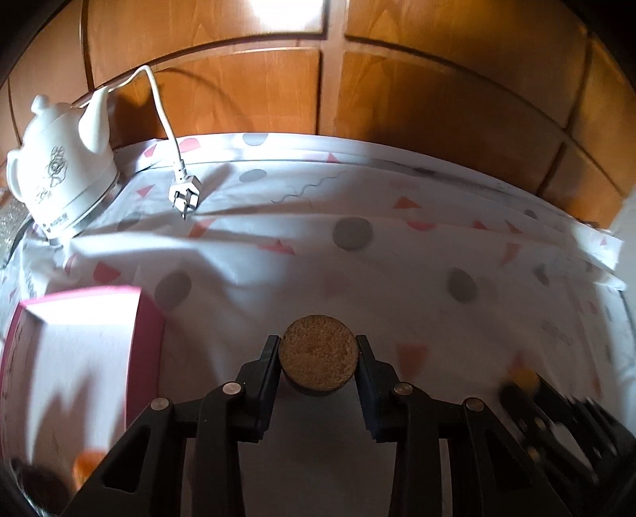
How far from the camera would you say the point at <245, 166> is?
(1) 26 in
(2) 10 in
(3) 16 in
-> (2) 10 in
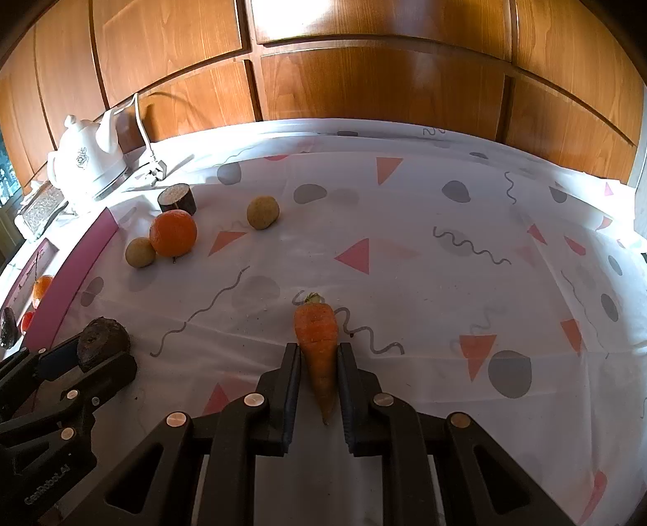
How far from the camera would you say the point at <232, 407> is?
(1) 6 in
(2) 3 in
-> (2) 3 in
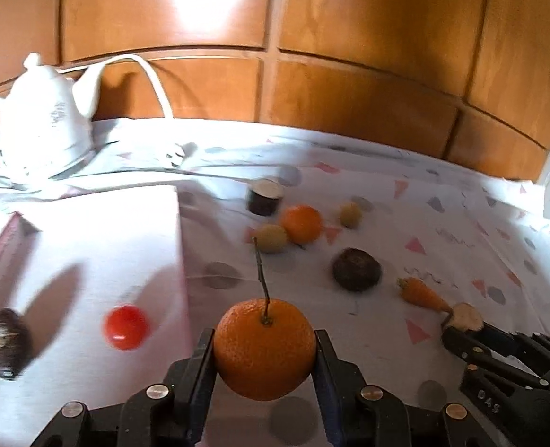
How far from the camera would you say the point at <394, 81> is?
(1) 18 in
(2) 4 in
(3) 9 in
-> (1) 18 in
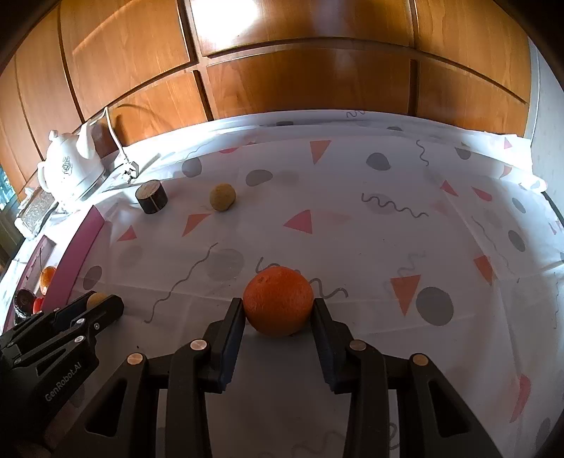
How far from the camera would you say the point at <276, 130> is?
(1) 12 in
(2) 7 in
-> (1) 12 in
